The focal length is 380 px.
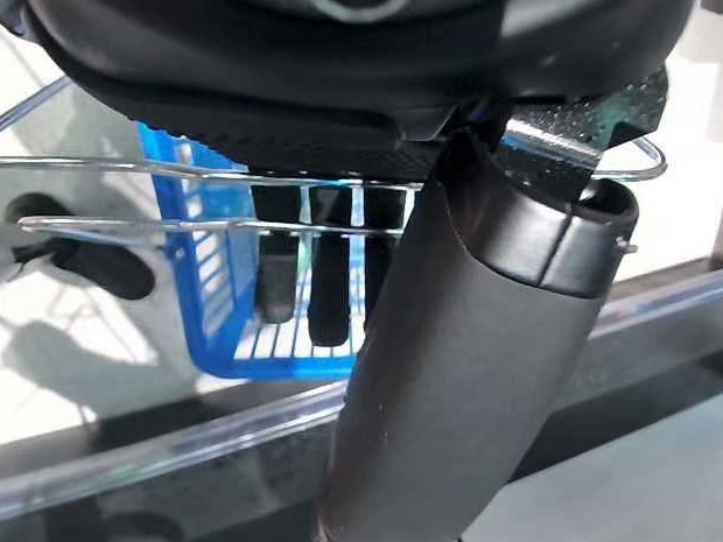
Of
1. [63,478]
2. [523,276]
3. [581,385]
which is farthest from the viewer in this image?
[581,385]

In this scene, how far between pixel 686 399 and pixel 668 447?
0.13 meters

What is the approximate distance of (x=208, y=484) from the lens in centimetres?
54.5

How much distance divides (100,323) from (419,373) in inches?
26.12

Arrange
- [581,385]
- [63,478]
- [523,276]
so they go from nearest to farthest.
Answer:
1. [523,276]
2. [63,478]
3. [581,385]

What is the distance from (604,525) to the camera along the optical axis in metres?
0.66

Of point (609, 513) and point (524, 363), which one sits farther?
point (609, 513)

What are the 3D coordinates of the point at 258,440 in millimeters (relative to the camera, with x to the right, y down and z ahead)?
(-147, 242, 547)

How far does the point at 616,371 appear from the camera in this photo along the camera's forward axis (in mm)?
729

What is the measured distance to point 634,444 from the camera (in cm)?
79.4

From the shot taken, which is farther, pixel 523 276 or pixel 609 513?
pixel 609 513

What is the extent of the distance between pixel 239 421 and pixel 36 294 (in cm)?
34.2

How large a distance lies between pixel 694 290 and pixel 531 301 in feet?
3.05

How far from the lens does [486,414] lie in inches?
2.85

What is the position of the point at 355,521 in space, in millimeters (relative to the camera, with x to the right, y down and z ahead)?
(-1, 58, 88)

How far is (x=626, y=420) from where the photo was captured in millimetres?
794

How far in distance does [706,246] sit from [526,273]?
1181 mm

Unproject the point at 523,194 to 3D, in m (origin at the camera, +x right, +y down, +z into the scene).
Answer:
(0.025, -0.012, 0.057)

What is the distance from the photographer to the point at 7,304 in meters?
0.55

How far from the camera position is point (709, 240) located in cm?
90.7

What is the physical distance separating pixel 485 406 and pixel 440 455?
0.048ft

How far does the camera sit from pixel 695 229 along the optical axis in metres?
0.88

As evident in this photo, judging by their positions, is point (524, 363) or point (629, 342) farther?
point (629, 342)
